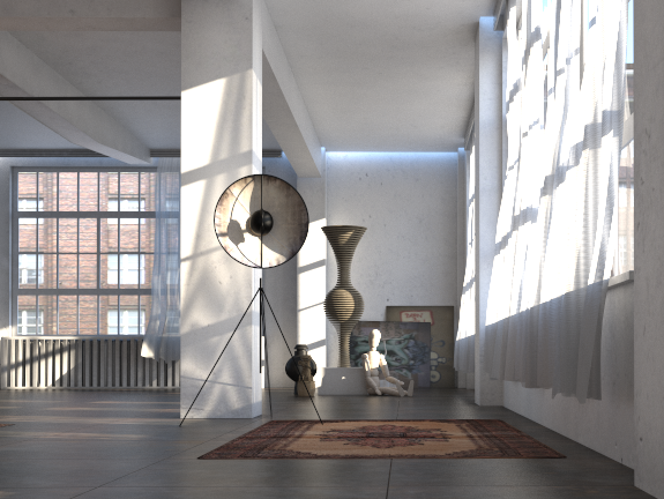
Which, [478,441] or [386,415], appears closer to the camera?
[478,441]

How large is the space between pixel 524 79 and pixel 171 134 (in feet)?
30.4

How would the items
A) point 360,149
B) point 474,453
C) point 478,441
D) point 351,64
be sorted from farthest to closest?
point 360,149
point 351,64
point 478,441
point 474,453

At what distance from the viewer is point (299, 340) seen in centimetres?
1699

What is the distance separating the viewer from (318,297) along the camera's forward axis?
1704cm

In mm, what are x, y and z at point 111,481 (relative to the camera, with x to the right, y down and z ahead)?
(-877, 924, 4096)

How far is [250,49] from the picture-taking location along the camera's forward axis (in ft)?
28.6

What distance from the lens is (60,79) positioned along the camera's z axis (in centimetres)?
1315

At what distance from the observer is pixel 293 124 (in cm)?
1329

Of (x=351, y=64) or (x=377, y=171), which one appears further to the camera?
(x=377, y=171)

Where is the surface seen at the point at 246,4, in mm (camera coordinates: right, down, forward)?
(-693, -2010, 8762)

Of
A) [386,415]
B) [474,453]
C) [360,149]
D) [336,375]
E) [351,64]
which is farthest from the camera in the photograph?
[360,149]

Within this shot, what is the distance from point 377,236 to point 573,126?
38.3 ft

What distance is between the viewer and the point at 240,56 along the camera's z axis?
8.72m

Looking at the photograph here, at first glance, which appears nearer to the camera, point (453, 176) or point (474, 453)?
point (474, 453)

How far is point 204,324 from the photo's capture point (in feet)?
27.9

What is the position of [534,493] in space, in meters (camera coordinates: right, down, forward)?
(0.72, 0.87, 3.56)

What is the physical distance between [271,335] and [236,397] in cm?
899

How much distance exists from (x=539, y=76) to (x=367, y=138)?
29.0ft

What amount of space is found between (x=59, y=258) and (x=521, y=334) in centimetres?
1260

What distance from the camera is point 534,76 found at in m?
7.67

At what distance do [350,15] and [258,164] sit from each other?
2.52 metres

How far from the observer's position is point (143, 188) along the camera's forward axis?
17.8 meters
